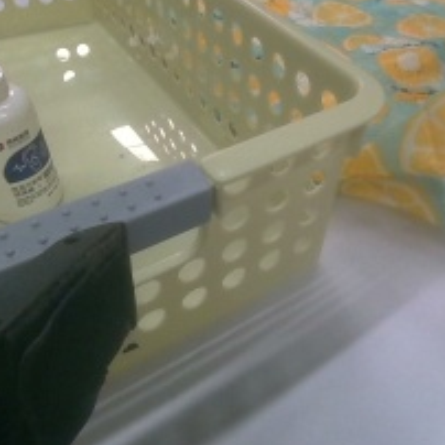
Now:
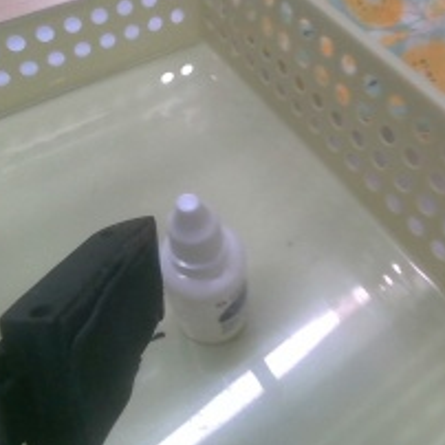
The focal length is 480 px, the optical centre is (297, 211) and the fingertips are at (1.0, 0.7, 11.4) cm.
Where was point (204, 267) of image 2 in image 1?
out of view
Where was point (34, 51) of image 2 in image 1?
out of view
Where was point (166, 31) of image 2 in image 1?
[57, 6]
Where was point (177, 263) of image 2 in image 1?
out of view
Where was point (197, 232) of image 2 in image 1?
out of view
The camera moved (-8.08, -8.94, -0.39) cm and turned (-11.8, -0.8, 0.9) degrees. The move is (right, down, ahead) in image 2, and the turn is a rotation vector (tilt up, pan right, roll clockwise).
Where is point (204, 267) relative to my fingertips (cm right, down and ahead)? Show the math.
Match in image 1: out of view, so can't triangulate
Depth by eye ≈ 15.5 cm
Right of the camera = (x - centre x) × depth / focal length = (204 - 297) × 15.5 / 480 = -3.0 cm
Down from the camera = (y - centre y) × depth / focal length = (267 - 211) × 15.5 / 480 = 1.8 cm
Offset = (right, down, depth) - fingertips = (-3.0, 1.8, 15.5) - (1.0, 0.7, 11.4) = (-4.0, 1.1, 4.1) cm
Is that point where the fingertips would close? no
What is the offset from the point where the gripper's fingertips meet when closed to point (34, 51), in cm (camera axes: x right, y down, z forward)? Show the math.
Match in image 1: out of view, so can't triangulate
Depth by eye ≈ 25.5 cm
Right of the camera ≈ -14.2 cm
Down from the camera ≈ -8.6 cm
Offset = (right, down, depth) - fingertips = (-14.2, -8.6, 25.5) - (1.0, 0.7, 11.4) = (-15.2, -9.3, 14.1) cm
Is that point where the fingertips would close? no
